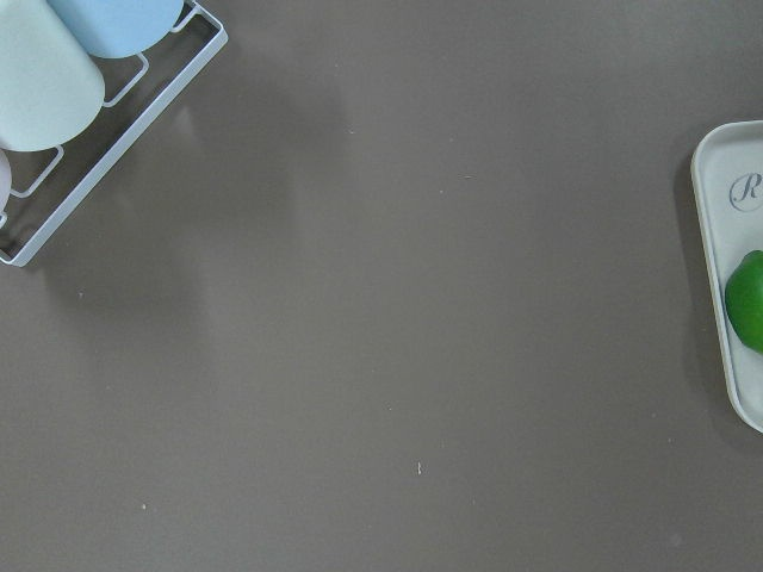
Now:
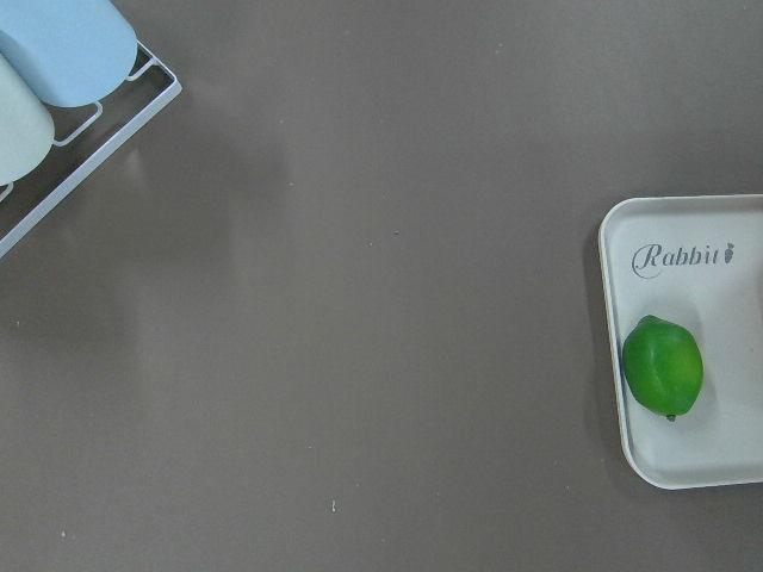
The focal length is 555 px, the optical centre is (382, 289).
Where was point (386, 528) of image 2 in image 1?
[476, 490]
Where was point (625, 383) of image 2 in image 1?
[729, 325]
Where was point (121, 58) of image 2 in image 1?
[169, 0]
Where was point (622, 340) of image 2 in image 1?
[724, 278]
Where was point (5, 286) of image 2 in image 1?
[64, 257]
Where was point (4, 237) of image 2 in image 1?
[59, 206]
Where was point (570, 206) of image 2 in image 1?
[657, 137]
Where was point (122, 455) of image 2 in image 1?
[197, 425]
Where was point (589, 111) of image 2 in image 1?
[672, 30]
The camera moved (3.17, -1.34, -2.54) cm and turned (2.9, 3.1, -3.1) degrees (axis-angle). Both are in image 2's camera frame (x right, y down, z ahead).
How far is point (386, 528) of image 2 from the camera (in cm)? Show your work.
Match in image 1: (476, 490)
Lens distortion: small
Without the rotation = (476, 490) rotated by (-2.9, -3.1, 3.1) degrees = (435, 525)
Shift in x = 435 − 386 = 49 px
Pixels from centre = 435 − 382 = 53 px
Depth = (focal length × move right − pixels from centre × move ahead) ÷ shift = (555 × 3.17 − 53 × (-2.54)) ÷ 49 = (1759.35 − (-134.62)) ÷ 49 = 1893.97 ÷ 49 = 38.7 cm
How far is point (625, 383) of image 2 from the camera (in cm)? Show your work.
Match in image 1: (729, 325)
Lens distortion: small
Without the rotation = (729, 325) rotated by (-2.9, -3.1, 3.1) degrees = (687, 369)
Shift in x = 687 − 625 = 62 px
Pixels from centre = 687 − 382 = 305 px
Depth = (focal length × move right − pixels from centre × move ahead) ÷ shift = (555 × 3.17 − 305 × (-2.54)) ÷ 62 = (1759.35 − (-774.7)) ÷ 62 = 2534.05 ÷ 62 = 40.9 cm
